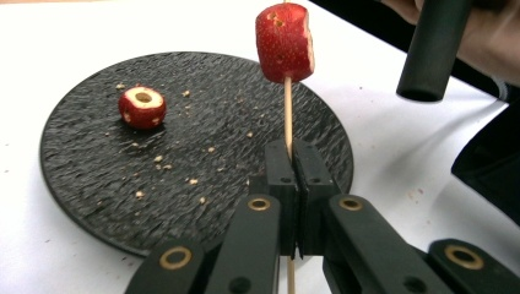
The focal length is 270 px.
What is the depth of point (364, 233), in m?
0.060
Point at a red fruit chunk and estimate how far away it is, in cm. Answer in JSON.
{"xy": [283, 38], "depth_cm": 9.5}
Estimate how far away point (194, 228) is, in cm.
14.1
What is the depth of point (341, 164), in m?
0.191
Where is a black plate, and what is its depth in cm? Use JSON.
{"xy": [99, 167], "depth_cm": 15.6}
